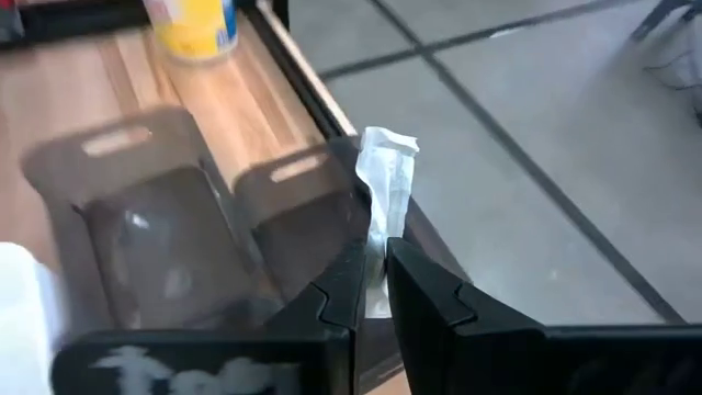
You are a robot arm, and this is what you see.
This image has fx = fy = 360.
Prompt: What's the camera depth reading for the white packet at (381, 243)? A rough figure will do. Reply in plain English.
Response: The camera is 109 mm from the white packet at (381, 243).

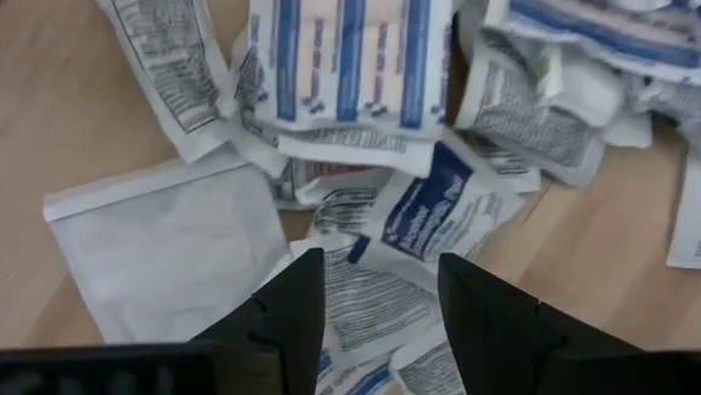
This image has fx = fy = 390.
Prompt: What's the camera depth reading for the blue-printed packet at (426, 215)? A rough figure will do. Reply in plain English.
Response: The camera is 128 mm from the blue-printed packet at (426, 215).

